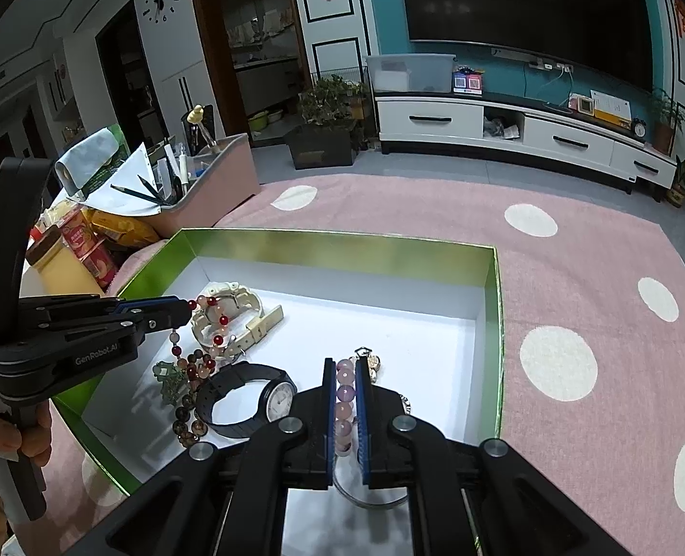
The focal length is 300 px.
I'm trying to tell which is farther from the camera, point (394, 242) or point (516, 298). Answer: Point (516, 298).
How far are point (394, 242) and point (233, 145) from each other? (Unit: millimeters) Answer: 330 mm.
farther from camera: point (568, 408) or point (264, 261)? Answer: Point (264, 261).
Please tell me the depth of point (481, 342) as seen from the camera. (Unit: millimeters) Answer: 173 mm.
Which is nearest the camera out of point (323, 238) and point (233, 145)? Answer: Point (323, 238).
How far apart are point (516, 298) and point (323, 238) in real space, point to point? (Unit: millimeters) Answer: 172 mm.
